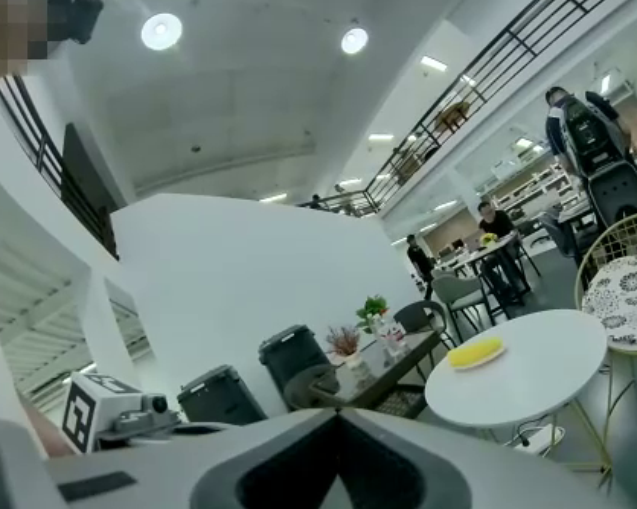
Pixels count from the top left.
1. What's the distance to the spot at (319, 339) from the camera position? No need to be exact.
~9 ft
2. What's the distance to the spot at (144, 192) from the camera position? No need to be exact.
~16 ft
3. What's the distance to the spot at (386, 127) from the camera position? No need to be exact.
~17 ft
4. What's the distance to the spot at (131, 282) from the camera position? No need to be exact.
~8 ft
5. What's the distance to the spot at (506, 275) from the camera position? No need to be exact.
~7 ft
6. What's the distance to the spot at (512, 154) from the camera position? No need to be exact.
~11 ft
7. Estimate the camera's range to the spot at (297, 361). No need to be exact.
~7 ft
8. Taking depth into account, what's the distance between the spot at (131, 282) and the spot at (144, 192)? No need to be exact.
~12 ft
